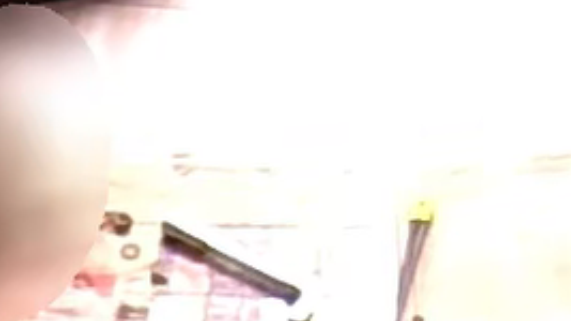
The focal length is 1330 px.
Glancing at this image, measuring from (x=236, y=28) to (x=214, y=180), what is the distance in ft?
0.785

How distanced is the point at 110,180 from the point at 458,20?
397 millimetres

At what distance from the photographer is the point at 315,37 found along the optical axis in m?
1.278

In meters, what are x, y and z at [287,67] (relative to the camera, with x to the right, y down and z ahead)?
(0.002, -0.087, 1.253)

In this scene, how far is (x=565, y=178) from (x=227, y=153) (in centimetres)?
28.5

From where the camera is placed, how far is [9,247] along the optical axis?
1020mm

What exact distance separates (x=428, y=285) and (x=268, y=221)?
138 millimetres

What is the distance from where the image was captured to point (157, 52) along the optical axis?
4.065 feet

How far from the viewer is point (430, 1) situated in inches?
51.15

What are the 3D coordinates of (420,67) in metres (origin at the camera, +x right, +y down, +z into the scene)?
(0.127, -0.088, 1.259)

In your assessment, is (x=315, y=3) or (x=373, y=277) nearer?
(x=373, y=277)

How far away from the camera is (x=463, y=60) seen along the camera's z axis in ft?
4.129

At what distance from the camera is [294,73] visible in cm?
124.7

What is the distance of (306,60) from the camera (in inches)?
49.79

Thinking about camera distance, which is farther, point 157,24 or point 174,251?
point 157,24

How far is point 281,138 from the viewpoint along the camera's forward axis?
1.162 meters

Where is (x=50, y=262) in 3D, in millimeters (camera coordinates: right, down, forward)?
(-175, 75, 1028)

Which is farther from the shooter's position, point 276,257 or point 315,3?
point 315,3

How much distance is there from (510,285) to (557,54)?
1.117 ft

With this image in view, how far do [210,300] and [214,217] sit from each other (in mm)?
77

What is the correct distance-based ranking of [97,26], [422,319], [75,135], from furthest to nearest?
1. [97,26]
2. [75,135]
3. [422,319]

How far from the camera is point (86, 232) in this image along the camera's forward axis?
3.414 ft

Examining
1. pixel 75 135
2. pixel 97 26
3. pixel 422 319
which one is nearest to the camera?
pixel 422 319
